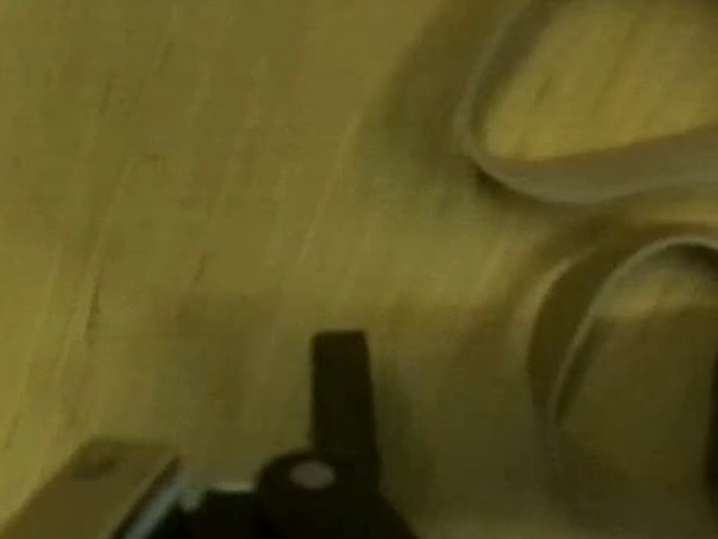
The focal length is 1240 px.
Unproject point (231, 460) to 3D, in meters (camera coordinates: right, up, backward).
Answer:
(-0.021, -0.032, -0.205)

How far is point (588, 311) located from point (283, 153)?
0.161 feet

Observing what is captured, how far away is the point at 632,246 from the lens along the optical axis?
0.169 m

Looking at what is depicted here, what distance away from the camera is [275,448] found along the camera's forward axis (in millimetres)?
202

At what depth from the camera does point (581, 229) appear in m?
0.175

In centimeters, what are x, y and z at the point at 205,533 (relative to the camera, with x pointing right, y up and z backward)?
(-1.5, -2.6, -12.3)

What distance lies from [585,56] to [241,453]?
0.281ft

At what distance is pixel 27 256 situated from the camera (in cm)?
19.7

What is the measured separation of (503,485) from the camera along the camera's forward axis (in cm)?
19.4

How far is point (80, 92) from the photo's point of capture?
184 mm

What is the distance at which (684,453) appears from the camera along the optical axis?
0.605 feet

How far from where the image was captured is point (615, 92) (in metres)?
0.166

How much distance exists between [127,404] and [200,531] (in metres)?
0.085

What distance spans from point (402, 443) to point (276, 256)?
3.6cm

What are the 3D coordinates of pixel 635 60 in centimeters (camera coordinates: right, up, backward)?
(3.6, 2.7, -16.4)

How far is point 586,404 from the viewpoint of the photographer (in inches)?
7.32

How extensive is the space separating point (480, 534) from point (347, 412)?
0.066 metres
